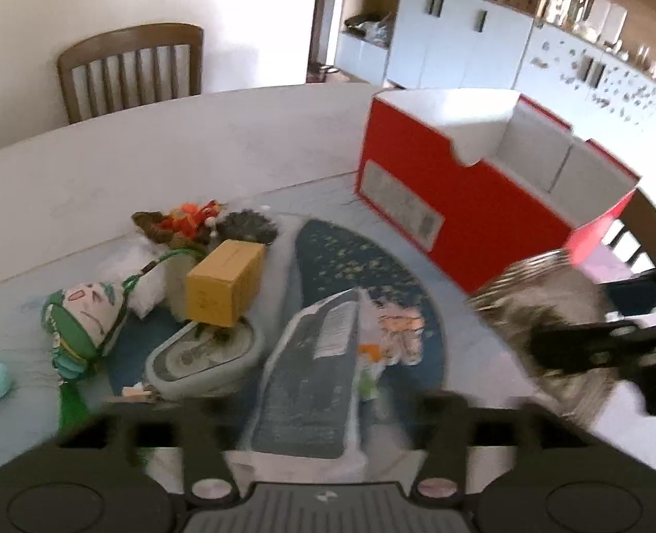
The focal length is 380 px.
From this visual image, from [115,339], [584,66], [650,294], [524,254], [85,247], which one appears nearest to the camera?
[650,294]

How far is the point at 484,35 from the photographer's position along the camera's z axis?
5.919 feet

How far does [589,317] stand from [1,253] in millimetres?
455

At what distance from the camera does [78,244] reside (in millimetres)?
291

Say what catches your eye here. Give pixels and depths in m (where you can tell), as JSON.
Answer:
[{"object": "green doll charm", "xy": [83, 316], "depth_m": 0.204}, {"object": "grey-blue plastic pouch", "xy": [314, 378]}, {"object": "red box", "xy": [463, 198], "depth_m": 0.293}, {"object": "grey tape dispenser", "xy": [204, 360], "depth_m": 0.227}, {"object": "yellow box", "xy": [224, 282], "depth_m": 0.224}, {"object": "packet", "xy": [545, 306], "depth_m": 0.159}]

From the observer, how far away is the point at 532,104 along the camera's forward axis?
1.466 ft

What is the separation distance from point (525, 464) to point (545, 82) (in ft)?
7.140

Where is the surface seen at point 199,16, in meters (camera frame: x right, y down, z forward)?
(-0.404, -0.798, 0.985)

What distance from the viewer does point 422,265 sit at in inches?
13.08

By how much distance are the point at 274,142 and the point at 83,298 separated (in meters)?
0.312

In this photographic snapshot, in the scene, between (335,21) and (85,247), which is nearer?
(85,247)

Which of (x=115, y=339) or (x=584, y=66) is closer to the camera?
(x=115, y=339)

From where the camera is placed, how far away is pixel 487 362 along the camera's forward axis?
269 millimetres

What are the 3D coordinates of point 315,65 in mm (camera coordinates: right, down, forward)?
(-107, -1739, 2998)

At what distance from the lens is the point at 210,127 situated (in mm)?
465

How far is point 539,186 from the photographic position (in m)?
0.485

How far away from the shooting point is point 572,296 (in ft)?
0.529

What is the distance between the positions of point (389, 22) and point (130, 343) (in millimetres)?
2900
